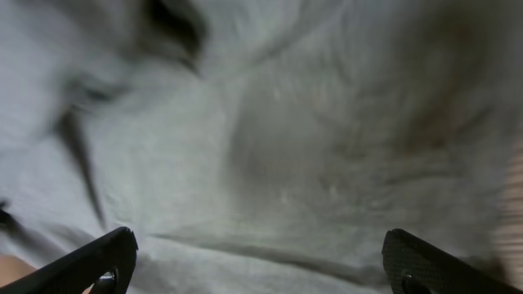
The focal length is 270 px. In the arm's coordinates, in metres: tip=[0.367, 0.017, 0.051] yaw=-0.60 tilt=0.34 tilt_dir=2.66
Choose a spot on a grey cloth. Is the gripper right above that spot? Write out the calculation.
Grey cloth: at (329, 140)
Spot straight below the gripper: (296, 163)
Gap right in the image ~ 0.016 m
Gap up in the image ~ 0.017 m
Image right, in the arm's axes = (cos(yaw), sin(yaw)) = (cos(-0.60), sin(-0.60)) = (0.825, -0.565)
Image up, in the arm's axes = (-sin(yaw), cos(yaw)) = (0.565, 0.825)
Move = gap right * image right + gap up * image up = 0.016 * (0.825, -0.565) + 0.017 * (0.565, 0.825) = (0.023, 0.005) m
Goal = tip + move = (0.367, 0.017) + (0.023, 0.005) = (0.390, 0.022) m
Distance to move = sqrt(0.023**2 + 0.005**2) = 0.024 m
Lined up (within 0.02 m)? 0.024 >= 0.02, so no
